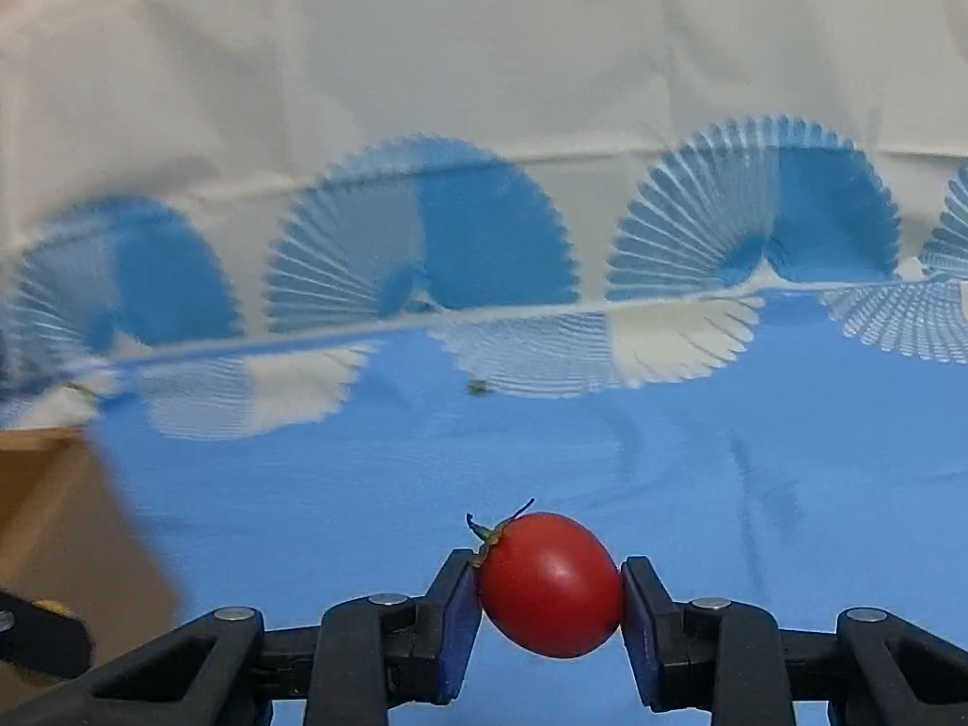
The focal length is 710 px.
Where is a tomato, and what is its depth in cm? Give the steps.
Position in the image: (550, 585)
Edges: (538, 512), (561, 657)
Size in pixels = sqrt((561 - 538)**2 + (657 - 512)**2) = 147 px
Physical size ~ 2.9 cm
Depth = focal length * physical size / size in pixels = 710 * 2.9 / 147 = 14.0 cm
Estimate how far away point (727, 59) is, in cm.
52.4
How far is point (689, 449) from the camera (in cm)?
43.6
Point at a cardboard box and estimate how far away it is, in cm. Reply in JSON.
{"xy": [43, 551], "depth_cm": 25.6}
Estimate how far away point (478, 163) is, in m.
0.55
